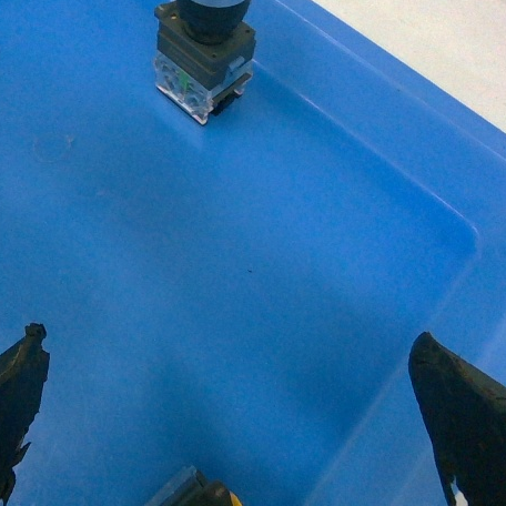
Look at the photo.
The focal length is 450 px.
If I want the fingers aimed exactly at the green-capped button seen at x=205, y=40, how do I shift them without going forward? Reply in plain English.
Aiming the tool tip at the green-capped button seen at x=205, y=40 without moving forward requires 0 inches to the left and 2 inches up.
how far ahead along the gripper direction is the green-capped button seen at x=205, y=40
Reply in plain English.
Only counting the approach direction, the green-capped button seen at x=205, y=40 is forward of the fingertip plane by 4 inches.
